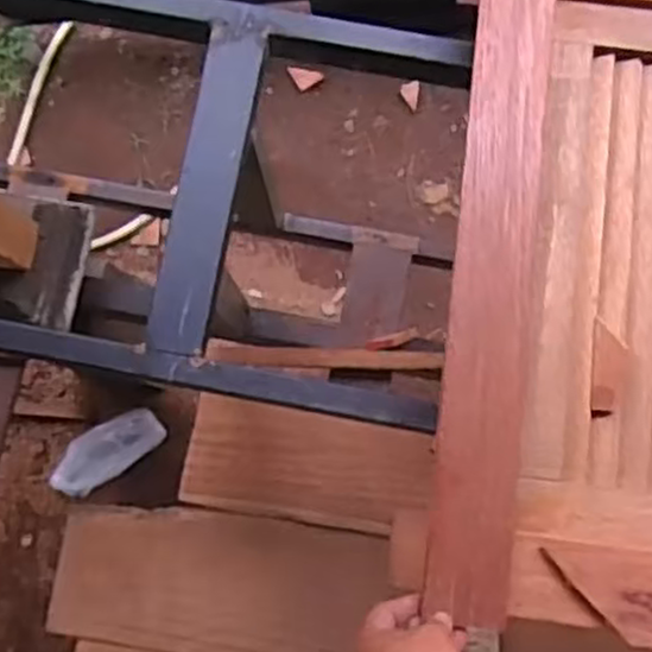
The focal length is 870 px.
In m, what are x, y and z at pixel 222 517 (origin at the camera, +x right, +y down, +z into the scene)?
(-0.141, 0.260, 1.203)

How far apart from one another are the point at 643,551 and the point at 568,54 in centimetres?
41.5

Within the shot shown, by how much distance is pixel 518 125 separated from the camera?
0.719 meters

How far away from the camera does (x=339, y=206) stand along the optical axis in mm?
1967

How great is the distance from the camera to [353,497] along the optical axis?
1.191 m

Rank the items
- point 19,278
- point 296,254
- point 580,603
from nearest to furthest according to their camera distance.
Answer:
point 580,603 → point 19,278 → point 296,254

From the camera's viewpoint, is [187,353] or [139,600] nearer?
[187,353]

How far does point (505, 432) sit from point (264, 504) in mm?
578

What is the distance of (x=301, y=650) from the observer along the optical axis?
3.914 ft

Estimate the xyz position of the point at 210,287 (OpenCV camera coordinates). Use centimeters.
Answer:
(-11.3, -3.7, 85.3)

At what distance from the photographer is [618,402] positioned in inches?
28.63

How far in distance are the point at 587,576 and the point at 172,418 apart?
53.00 inches

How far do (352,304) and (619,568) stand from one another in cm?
65.7

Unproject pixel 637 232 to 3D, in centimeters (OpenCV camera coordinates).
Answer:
(26.6, -8.0, 74.3)

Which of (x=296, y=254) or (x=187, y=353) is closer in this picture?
(x=187, y=353)

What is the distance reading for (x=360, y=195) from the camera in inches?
77.00

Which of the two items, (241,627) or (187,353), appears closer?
(187,353)

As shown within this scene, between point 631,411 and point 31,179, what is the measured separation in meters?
0.916

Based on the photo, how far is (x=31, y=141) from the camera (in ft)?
6.377

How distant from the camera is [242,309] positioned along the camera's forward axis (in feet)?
4.236

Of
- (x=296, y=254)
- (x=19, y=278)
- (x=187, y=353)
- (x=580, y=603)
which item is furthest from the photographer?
(x=296, y=254)

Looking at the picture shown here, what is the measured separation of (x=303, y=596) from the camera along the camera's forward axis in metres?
1.201

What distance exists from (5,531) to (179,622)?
859 mm
